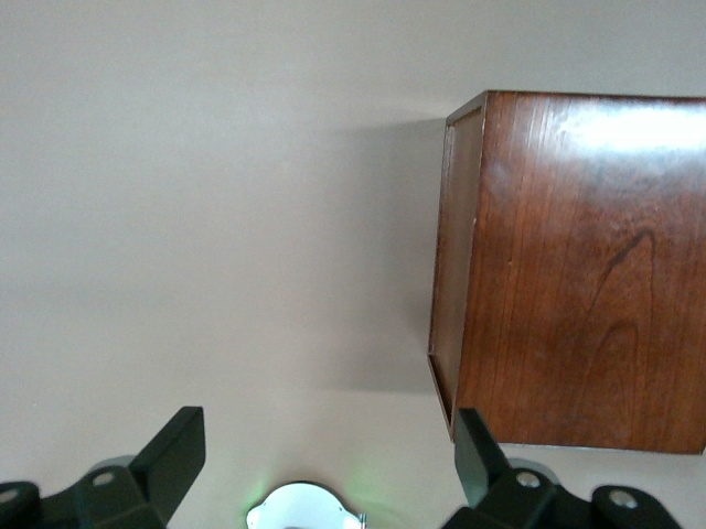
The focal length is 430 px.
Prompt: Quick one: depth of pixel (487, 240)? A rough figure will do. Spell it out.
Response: thirty-nine centimetres

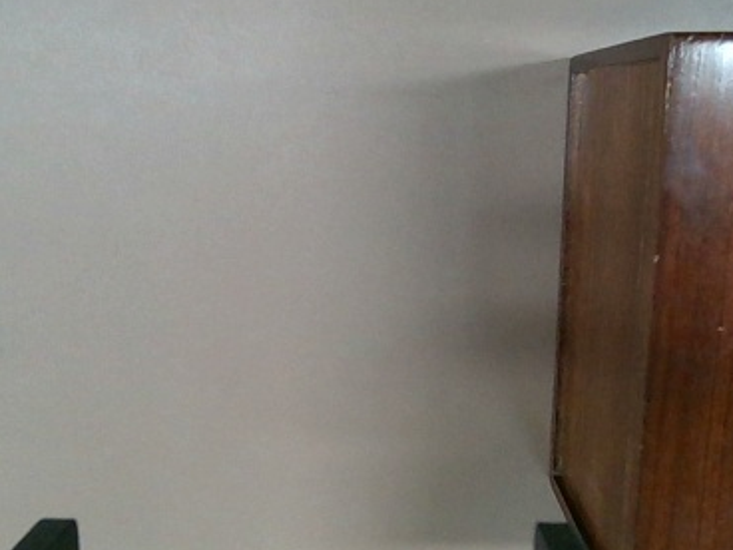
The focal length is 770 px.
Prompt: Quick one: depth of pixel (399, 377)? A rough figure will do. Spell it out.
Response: sixty-four centimetres

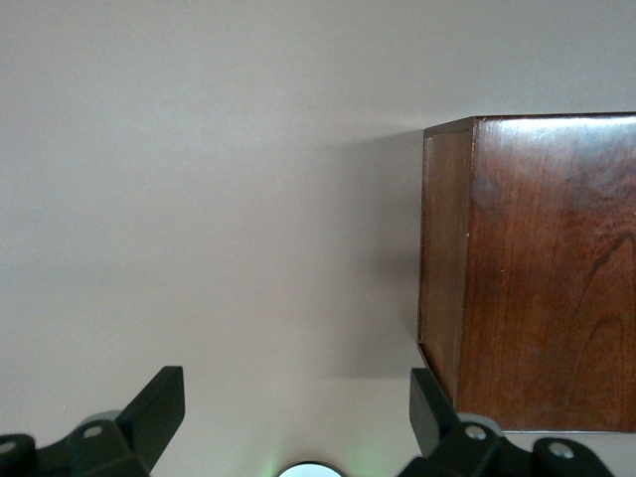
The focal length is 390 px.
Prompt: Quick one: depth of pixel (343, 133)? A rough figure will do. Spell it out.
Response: fifty-seven centimetres

